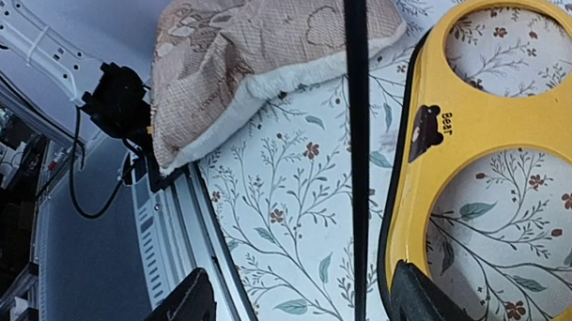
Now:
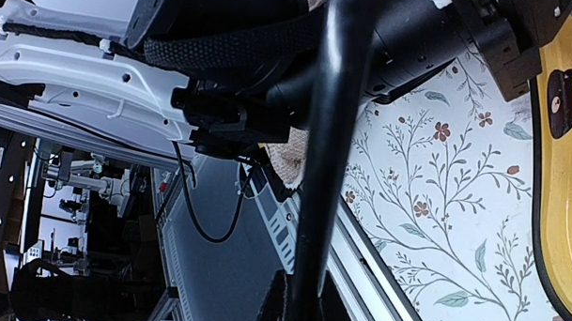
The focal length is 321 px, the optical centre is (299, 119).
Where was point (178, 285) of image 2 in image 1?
[41, 263]
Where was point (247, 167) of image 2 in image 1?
[133, 157]
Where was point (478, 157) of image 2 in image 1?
[339, 177]
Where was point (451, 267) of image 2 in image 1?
[295, 274]
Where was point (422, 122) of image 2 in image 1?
[296, 140]
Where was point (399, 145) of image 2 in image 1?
[271, 156]
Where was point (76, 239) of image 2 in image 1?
out of view
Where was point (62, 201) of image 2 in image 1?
out of view
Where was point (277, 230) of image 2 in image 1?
[143, 219]
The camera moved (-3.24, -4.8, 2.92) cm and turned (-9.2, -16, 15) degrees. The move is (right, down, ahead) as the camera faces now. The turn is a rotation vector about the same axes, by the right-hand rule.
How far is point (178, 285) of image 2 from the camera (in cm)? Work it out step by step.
Same point in image 1: (41, 263)
Lens distortion: too large to triangulate
Depth by eye ≈ 63.0 cm
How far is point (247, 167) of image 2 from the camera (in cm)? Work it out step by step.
Same point in image 1: (133, 157)
Lens distortion: too large to triangulate
Depth by eye ≈ 53.0 cm
